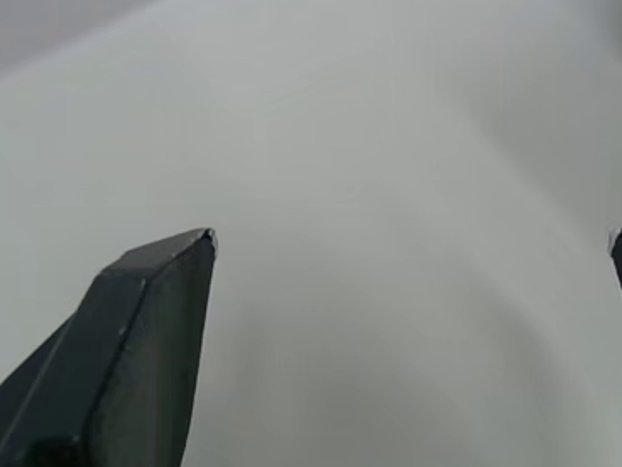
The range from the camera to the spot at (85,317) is 7.1 cm.
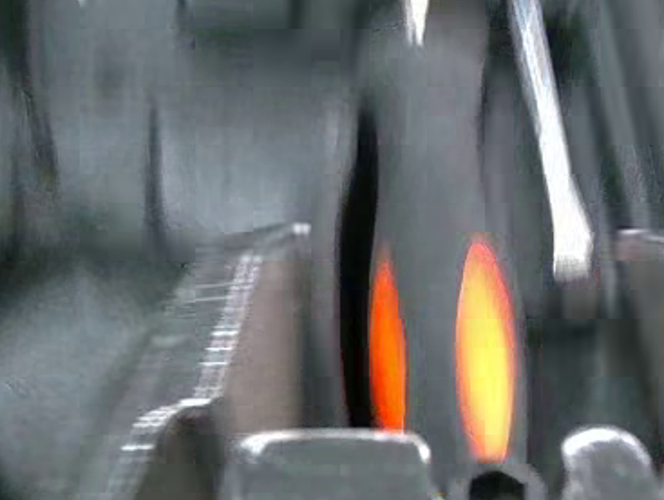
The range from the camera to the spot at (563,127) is 13.8 cm.
